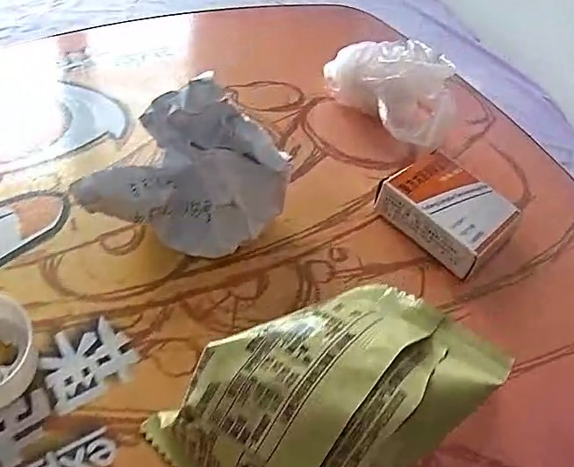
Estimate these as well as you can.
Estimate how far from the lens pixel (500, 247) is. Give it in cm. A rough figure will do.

Depth: 24 cm.

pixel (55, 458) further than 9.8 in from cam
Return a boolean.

false

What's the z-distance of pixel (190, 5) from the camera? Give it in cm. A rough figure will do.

About 98 cm.

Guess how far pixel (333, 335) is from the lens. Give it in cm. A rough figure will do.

It's about 12 cm away.

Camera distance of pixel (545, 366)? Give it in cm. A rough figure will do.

19 cm.

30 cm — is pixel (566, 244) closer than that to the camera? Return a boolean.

true

